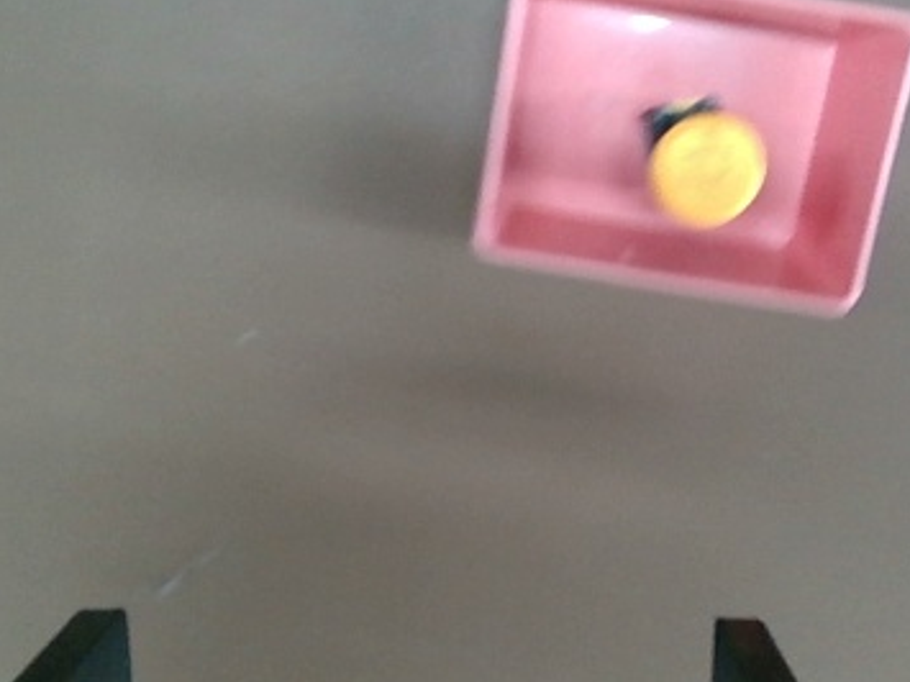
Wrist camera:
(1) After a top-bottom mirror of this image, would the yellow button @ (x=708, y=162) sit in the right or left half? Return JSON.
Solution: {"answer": "right"}
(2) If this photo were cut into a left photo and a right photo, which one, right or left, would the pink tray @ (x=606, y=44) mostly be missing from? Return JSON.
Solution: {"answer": "left"}
